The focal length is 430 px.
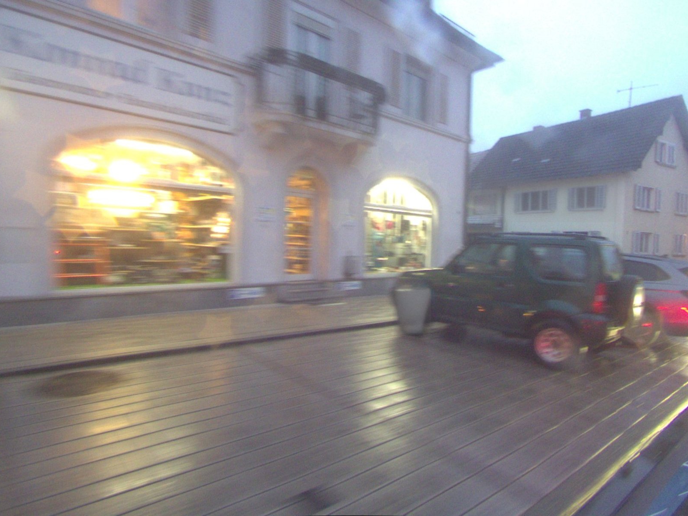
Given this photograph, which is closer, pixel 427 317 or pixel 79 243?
pixel 427 317

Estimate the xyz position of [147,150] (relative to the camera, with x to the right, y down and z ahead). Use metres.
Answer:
(-3.91, -2.05, 8.55)

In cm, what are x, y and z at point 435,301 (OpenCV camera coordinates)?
(142, 65, 662)

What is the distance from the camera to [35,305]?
6.27 meters

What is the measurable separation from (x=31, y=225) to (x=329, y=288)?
18.6ft

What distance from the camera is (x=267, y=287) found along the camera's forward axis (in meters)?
8.81

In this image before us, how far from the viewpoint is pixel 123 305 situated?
277 inches

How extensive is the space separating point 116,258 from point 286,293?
326 cm

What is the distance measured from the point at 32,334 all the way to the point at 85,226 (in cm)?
207

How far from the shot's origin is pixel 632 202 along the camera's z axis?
22289mm

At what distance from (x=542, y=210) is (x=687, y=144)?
909cm

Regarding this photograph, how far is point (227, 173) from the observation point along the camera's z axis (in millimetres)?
8481

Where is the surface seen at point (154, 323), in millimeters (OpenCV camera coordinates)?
(-2966, 980, 6758)

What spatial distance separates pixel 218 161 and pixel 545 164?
24548 millimetres

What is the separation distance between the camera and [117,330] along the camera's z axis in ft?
19.9

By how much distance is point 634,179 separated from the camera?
72.9 feet

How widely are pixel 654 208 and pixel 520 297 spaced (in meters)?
23.5

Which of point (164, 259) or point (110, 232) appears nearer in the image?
point (110, 232)

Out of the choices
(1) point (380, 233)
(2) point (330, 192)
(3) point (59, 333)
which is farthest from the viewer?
(1) point (380, 233)

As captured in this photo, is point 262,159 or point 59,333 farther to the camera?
point 262,159

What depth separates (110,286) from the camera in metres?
7.21

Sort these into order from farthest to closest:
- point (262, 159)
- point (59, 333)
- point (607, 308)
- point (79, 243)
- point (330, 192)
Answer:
point (330, 192) → point (262, 159) → point (79, 243) → point (59, 333) → point (607, 308)

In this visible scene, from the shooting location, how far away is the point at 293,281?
9968 millimetres
